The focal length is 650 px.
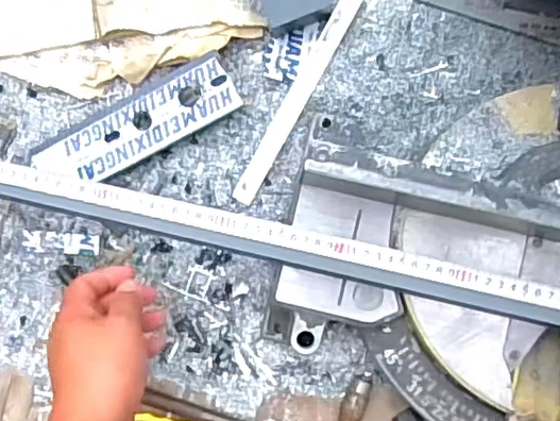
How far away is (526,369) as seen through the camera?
0.56m

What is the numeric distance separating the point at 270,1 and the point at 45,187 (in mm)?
278

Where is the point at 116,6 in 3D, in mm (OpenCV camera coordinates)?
(-164, -204, 661)

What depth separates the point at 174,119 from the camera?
63.8 cm

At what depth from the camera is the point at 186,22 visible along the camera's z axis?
26.01 inches

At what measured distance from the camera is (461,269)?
0.53 meters

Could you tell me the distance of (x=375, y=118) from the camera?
0.64 m

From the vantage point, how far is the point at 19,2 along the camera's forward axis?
69.0 centimetres

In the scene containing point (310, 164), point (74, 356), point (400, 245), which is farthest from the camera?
point (400, 245)

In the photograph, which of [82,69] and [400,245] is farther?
[82,69]

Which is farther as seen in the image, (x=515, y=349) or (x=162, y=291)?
(x=162, y=291)

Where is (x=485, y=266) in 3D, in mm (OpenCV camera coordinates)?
(173, 47, 550)

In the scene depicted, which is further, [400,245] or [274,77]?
[274,77]

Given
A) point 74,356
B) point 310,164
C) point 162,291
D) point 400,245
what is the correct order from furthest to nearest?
point 162,291
point 400,245
point 310,164
point 74,356

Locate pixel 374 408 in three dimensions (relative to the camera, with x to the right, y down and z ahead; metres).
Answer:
(0.089, 0.186, 0.607)

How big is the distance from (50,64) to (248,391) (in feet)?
1.29

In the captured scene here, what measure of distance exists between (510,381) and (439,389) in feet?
0.20

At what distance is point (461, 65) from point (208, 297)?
0.33 m

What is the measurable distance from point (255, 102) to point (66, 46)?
0.21 meters

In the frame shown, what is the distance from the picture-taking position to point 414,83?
640mm

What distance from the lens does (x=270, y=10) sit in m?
0.64

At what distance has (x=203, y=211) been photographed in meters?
0.54

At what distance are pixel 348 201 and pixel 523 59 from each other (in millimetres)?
238
